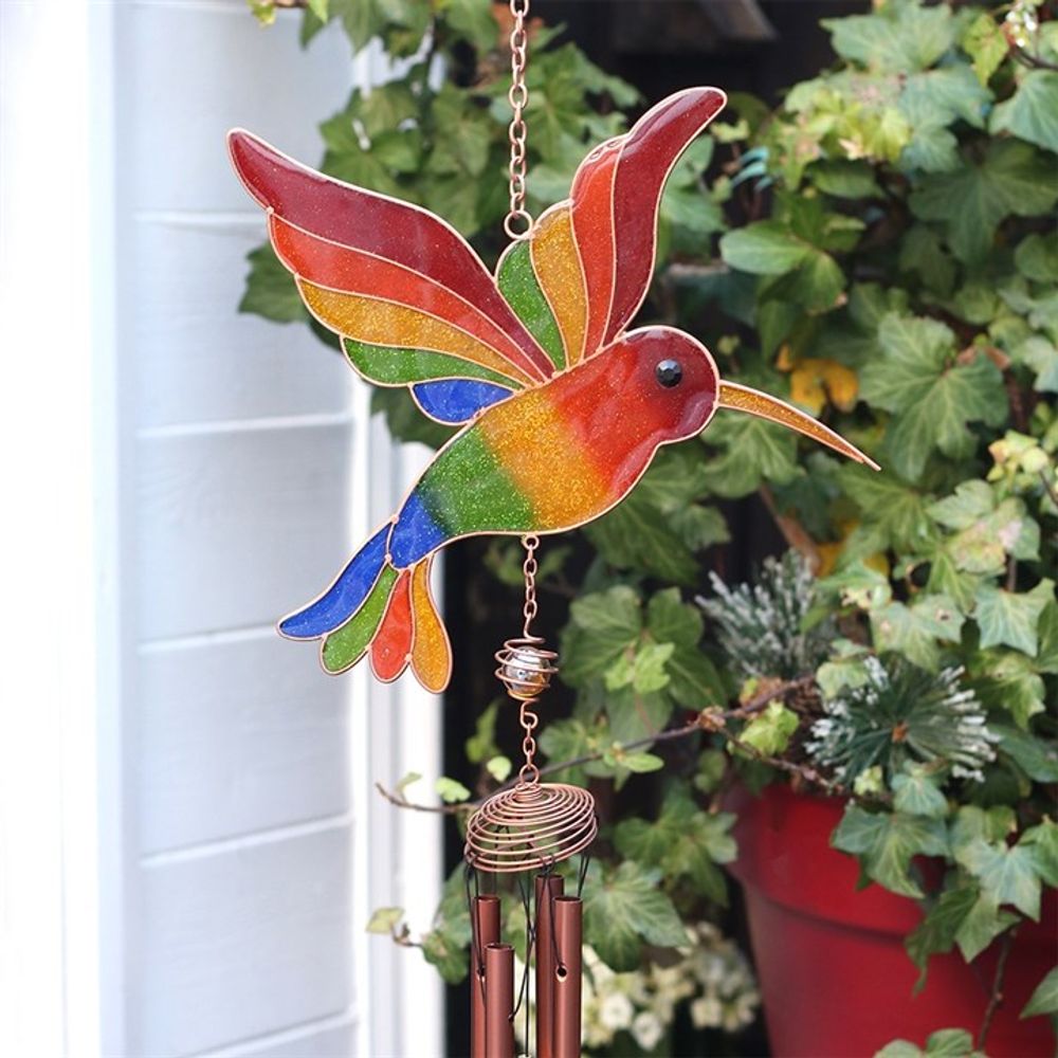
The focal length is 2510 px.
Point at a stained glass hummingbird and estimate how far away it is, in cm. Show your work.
Position in the image: (498, 368)
Endpoints: (340, 670), (678, 93)
Size in the image = √((678 − 340)² + (670 − 93)²) = 669 px
Actual size ≈ 18.6 cm
Distance = focal length × actual size ÷ size in the image = 2510 × 18.6 ÷ 669 = 69.8 cm
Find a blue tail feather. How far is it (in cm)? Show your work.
Position in the image: (341, 593)
Endpoints: (297, 638), (391, 526)
Size in the image = √((391 − 297)² + (638 − 526)²) = 146 px
Actual size ≈ 4.2 cm
Distance = focal length × actual size ÷ size in the image = 2510 × 4.2 ÷ 146 = 72.2 cm
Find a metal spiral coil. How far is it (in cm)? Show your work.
Position in the image: (530, 827)
Endpoints: (463, 847), (595, 808)
Size in the image = √((595 − 463)² + (847 − 808)²) = 138 px
Actual size ≈ 3.9 cm
Distance = focal length × actual size ÷ size in the image = 2510 × 3.9 ÷ 138 = 70.9 cm
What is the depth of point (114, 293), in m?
0.867
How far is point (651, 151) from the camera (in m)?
0.677
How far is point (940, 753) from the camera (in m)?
0.829
